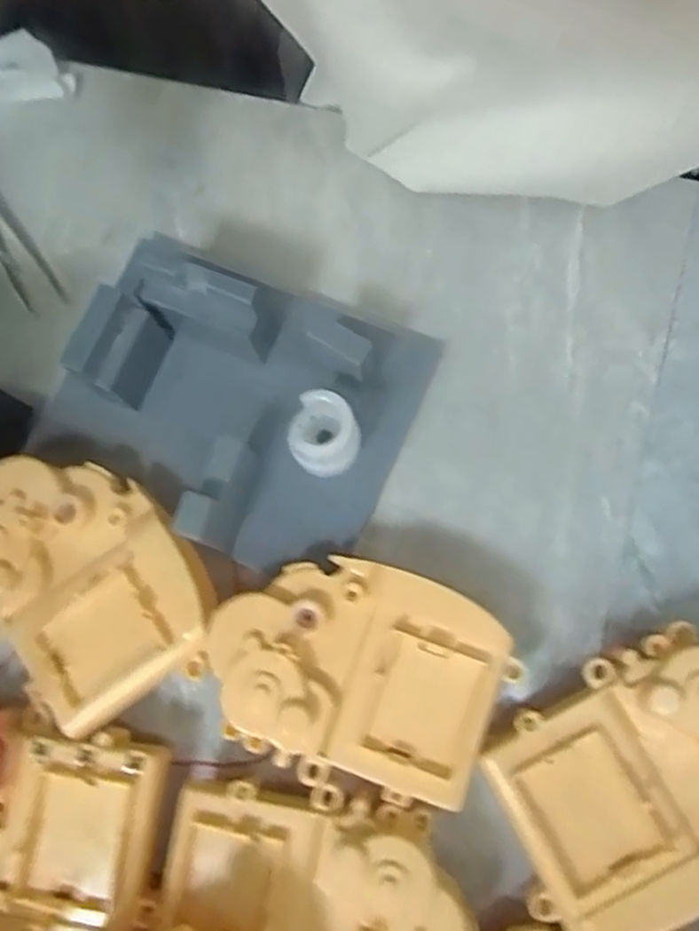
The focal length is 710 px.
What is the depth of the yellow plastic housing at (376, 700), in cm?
24.3
